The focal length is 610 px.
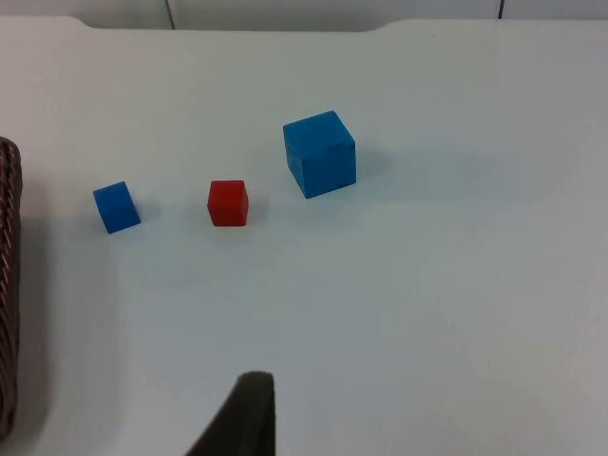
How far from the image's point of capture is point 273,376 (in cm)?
42.6

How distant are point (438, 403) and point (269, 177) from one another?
0.261 meters

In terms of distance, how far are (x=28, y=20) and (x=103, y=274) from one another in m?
0.466

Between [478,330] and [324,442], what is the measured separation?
138 mm

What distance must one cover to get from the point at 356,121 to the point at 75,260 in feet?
0.971

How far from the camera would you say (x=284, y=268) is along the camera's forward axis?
49.5cm

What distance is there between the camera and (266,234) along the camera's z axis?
522 mm

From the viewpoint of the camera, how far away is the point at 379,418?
0.402m

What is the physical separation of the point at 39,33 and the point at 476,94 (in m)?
0.537

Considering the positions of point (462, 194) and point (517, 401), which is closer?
point (517, 401)

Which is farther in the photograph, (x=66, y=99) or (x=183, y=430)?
(x=66, y=99)

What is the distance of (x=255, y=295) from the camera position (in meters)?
0.479

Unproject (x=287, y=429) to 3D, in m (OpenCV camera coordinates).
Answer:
(-0.011, 0.134, 0.402)

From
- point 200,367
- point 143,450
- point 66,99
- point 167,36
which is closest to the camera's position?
point 143,450

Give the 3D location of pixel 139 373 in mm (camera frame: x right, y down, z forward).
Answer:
(-118, 105, 439)

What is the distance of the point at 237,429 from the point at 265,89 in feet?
1.970

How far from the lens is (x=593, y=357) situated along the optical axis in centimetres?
42.1

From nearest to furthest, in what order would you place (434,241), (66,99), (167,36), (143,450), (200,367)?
(143,450), (200,367), (434,241), (66,99), (167,36)

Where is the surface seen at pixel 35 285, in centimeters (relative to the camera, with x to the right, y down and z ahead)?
(-22.0, 4.7, 50.3)

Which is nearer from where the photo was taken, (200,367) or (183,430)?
(183,430)

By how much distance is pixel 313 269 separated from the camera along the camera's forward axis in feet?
1.616

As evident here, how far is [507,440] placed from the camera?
1.266 ft

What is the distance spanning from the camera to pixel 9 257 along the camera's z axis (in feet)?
1.518
